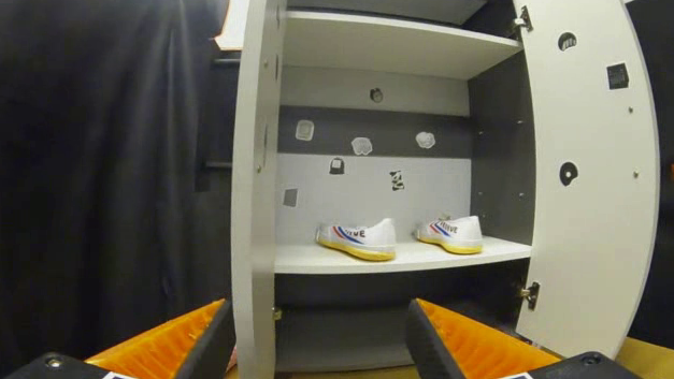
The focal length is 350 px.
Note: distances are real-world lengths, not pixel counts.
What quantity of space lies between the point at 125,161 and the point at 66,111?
0.315 meters

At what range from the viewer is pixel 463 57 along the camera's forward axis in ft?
2.126

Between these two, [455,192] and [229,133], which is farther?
[229,133]

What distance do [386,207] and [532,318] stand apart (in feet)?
1.399

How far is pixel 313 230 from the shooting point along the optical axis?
76.1 centimetres

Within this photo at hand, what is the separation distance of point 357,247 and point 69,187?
2.004 feet

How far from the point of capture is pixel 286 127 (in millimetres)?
739

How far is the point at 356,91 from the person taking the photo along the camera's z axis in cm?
75.9

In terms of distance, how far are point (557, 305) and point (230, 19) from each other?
3.958ft

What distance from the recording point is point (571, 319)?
0.413m

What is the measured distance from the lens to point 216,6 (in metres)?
0.952

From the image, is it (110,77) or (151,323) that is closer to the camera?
(110,77)

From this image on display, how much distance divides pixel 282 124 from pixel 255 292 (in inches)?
21.77

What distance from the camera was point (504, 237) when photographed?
650mm

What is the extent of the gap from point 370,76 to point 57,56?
69.5 centimetres

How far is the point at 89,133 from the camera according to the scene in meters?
0.638

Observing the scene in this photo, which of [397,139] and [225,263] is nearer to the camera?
[397,139]

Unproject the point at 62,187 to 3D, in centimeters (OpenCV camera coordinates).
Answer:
(-56.8, 1.3, 55.0)

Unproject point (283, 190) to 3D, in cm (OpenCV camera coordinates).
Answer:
(-11.7, 0.4, 74.6)

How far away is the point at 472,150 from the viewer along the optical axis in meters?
0.798

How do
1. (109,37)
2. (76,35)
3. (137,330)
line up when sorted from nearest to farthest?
(76,35) → (109,37) → (137,330)

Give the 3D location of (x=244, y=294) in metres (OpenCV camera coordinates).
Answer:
(-0.064, 0.086, 0.228)

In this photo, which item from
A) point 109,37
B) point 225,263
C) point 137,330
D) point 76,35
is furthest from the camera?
point 225,263
